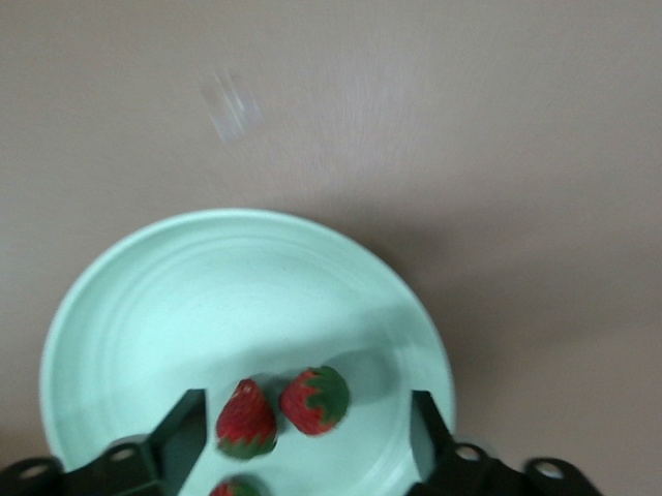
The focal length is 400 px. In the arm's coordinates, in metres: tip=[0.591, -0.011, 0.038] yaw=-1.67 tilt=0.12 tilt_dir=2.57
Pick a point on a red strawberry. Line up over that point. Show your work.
Red strawberry: pixel (316, 398)
Spot straight below the gripper: (316, 368)
Gap right in the image ≈ 0.001 m
Gap up in the image ≈ -0.009 m
Image right, in the arm's axes = (cos(yaw), sin(yaw)) = (cos(-1.67), sin(-1.67)) = (-0.099, -0.995)
Image up, in the arm's axes = (-sin(yaw), cos(yaw)) = (0.995, -0.099)
Move = gap right × image right + gap up × image up = 0.001 × (-0.099, -0.995) + (-0.009) × (0.995, -0.099) = (-0.009, 0.000) m
Goal = tip + move = (0.591, -0.011) + (-0.009, 0.000) = (0.582, -0.011) m
Length of the move = √((-0.009)² + 0.000²) = 0.009 m
Already lined up (within 0.02 m)? 0.009 < 0.02, so yes
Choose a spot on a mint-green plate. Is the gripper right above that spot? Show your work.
Mint-green plate: pixel (212, 299)
Spot straight below the gripper: (316, 368)
Gap right in the image ≈ -0.053 m
Gap up in the image ≈ 0.031 m
Image right, in the arm's axes = (cos(yaw), sin(yaw)) = (cos(-1.67), sin(-1.67)) = (-0.099, -0.995)
Image up, in the arm's axes = (-sin(yaw), cos(yaw)) = (0.995, -0.099)
Move = gap right × image right + gap up × image up = -0.053 × (-0.099, -0.995) + 0.031 × (0.995, -0.099) = (0.036, 0.050) m
Goal = tip + move = (0.591, -0.011) + (0.036, 0.050) = (0.627, 0.039) m
Length of the move = √(0.036² + 0.050²) = 0.062 m
Lined up (within 0.02 m)? 0.062 ≥ 0.02, so no
